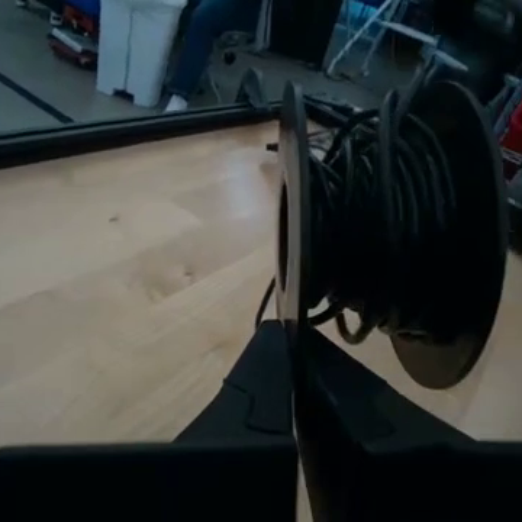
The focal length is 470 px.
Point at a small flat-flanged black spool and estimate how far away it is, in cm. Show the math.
Location: (440, 353)
Edges: (440, 387), (466, 91)
Apparent span = √((466 - 440)² + (387 - 91)²) = 297 px
Actual span ≈ 6.8 cm
Distance = focal length × actual span / apparent span = 470 × 6.8 / 297 = 10.8 cm
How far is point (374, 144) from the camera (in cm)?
11.0
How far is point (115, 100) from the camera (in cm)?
265.6
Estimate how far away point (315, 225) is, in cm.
10.7
